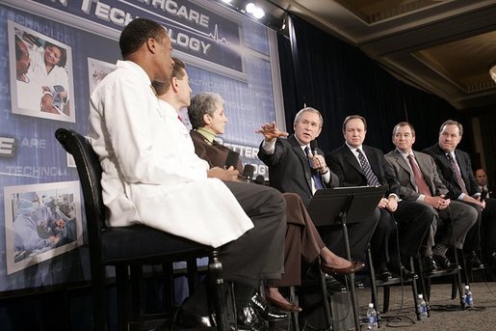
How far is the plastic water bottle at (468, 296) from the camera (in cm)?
384.2
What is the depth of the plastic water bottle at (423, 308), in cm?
360.6
